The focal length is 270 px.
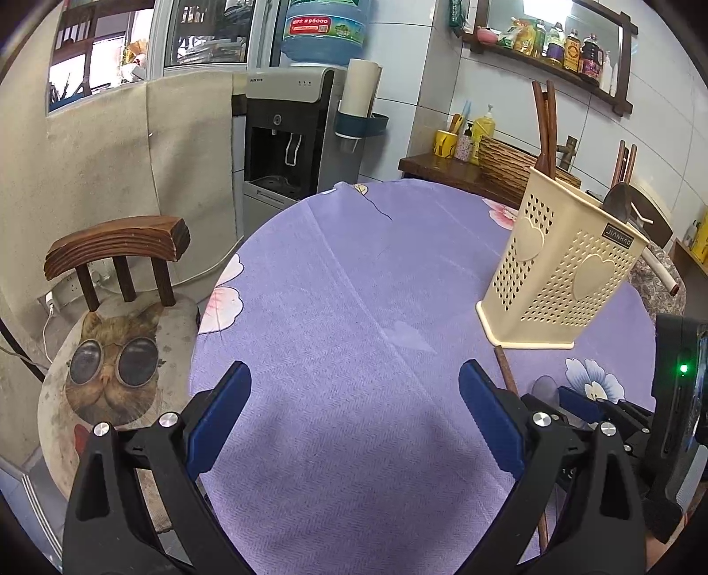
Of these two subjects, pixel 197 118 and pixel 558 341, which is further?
pixel 197 118

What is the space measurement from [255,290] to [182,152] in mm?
704

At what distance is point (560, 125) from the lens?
0.726 meters

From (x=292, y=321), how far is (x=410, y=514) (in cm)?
17.1

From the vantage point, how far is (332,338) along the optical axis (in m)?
0.214

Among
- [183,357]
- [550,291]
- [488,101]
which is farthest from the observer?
[488,101]

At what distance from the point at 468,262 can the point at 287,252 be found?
22.7 centimetres

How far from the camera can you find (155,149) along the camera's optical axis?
0.545 m

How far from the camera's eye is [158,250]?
11.09 inches

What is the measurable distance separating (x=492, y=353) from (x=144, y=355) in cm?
40.1

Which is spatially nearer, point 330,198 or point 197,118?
point 330,198

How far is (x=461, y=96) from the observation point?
906 mm

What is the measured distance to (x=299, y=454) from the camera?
13.9 centimetres

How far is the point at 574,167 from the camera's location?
785 millimetres

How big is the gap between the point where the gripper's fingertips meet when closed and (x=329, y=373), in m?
0.067

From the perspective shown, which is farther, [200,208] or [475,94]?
[475,94]

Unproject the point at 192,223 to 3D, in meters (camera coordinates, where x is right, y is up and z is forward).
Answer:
(-0.547, 0.212, 0.791)

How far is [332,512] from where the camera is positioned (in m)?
0.114

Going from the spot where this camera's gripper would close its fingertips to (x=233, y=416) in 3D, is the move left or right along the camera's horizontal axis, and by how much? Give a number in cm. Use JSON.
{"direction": "left", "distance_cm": 4.7}

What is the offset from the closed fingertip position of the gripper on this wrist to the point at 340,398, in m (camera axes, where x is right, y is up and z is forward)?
(-0.009, -0.042, 0.044)

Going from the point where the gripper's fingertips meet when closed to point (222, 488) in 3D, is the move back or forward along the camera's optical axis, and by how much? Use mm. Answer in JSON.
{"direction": "back", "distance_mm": 18}

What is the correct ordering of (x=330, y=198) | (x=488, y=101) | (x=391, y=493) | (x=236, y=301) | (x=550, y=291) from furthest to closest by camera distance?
(x=488, y=101) > (x=330, y=198) > (x=236, y=301) > (x=550, y=291) > (x=391, y=493)

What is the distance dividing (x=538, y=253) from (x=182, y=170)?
0.891 metres

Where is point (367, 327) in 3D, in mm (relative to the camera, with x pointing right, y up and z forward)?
(11, -35, 227)

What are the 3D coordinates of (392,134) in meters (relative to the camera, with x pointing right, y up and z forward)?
(0.129, 0.508, 0.808)

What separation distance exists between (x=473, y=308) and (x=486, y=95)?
43.61 inches

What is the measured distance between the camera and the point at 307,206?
38.5 cm
